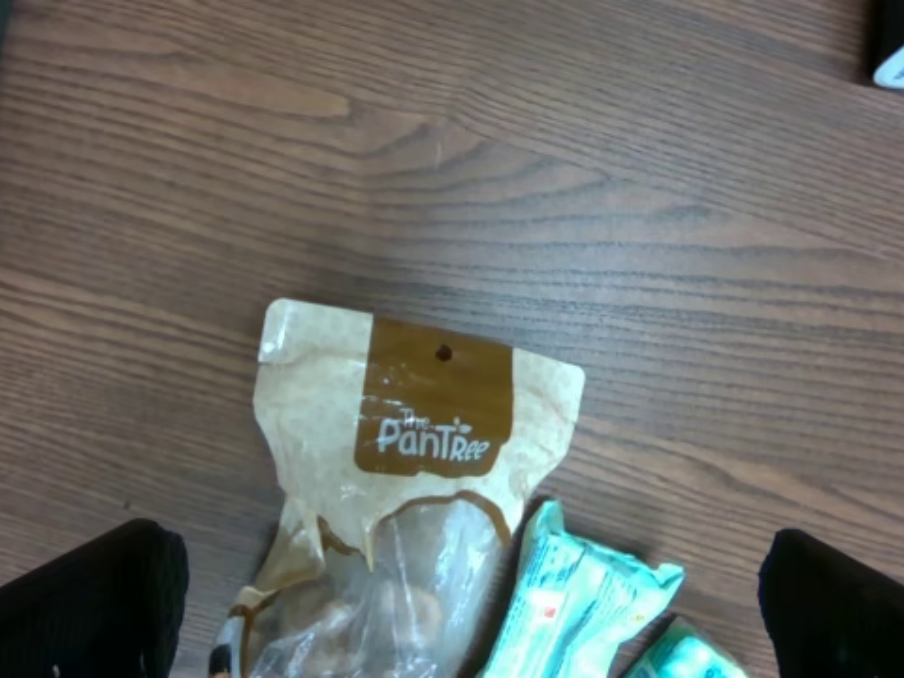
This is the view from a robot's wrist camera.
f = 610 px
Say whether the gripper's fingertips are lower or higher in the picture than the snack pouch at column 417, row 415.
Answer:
Lower.
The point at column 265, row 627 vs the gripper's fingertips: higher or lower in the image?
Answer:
Lower.
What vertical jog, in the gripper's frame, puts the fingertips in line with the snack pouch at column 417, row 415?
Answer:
Down: 6.6 cm.
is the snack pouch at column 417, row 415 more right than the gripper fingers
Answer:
No.
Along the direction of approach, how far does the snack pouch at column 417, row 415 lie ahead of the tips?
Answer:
About 14.2 cm.
